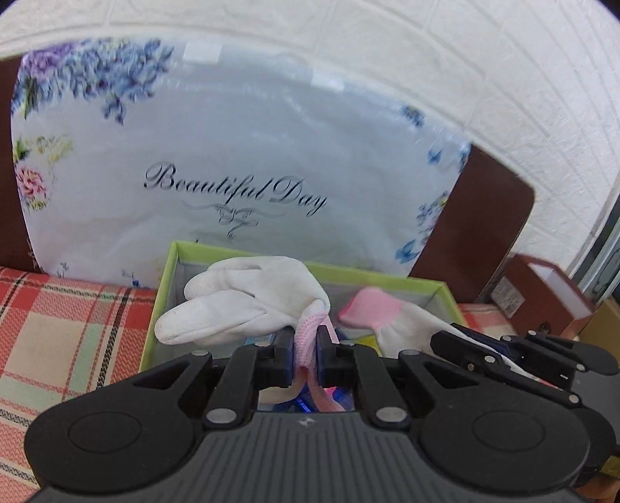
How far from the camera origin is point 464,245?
370 millimetres

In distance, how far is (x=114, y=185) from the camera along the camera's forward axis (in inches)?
8.30

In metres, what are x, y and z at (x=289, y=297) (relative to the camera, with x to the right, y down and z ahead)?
(-0.009, 0.019, 0.149)

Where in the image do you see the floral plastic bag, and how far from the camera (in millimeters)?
[240,154], 229 millimeters

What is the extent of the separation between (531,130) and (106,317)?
0.590 meters

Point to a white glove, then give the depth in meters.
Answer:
(248, 301), 0.148 meters

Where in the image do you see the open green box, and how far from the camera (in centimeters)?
[162, 286], 18.2 centimeters

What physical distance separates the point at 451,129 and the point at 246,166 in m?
0.222

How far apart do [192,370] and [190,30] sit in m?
0.249

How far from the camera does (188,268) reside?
229 millimetres

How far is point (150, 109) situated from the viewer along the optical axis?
183 mm

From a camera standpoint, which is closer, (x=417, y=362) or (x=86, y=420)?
(x=86, y=420)

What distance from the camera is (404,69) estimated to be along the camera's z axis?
0.227 metres

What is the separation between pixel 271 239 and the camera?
0.943 feet

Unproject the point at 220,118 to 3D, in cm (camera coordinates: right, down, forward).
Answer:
(-6.9, -11.6, 20.5)

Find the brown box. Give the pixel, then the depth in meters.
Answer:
(542, 298), 0.375 meters

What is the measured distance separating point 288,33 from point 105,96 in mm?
161

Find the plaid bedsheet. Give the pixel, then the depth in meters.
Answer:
(66, 329), 0.203 meters

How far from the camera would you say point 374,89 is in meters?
0.225

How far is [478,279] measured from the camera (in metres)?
0.434

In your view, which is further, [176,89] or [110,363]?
[110,363]
